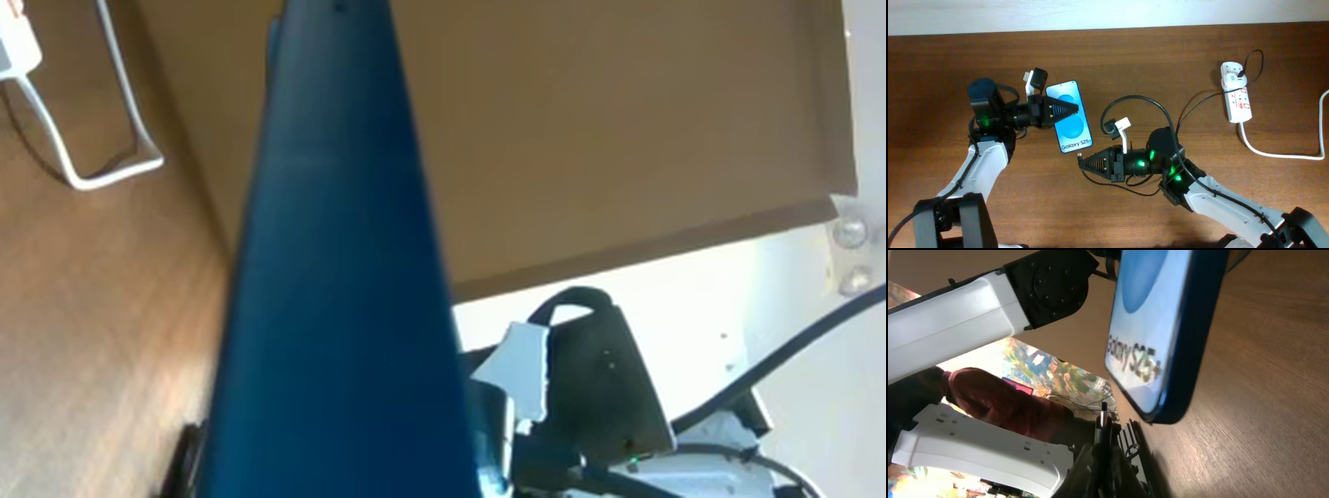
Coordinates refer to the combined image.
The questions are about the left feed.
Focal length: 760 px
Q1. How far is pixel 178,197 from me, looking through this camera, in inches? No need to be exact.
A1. 33

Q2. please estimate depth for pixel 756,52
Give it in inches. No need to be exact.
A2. 38

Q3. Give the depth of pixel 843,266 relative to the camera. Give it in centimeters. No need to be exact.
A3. 315

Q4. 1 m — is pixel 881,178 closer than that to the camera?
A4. no

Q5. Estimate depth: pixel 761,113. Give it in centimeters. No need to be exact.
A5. 100

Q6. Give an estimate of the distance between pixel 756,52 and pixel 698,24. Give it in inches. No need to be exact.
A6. 3

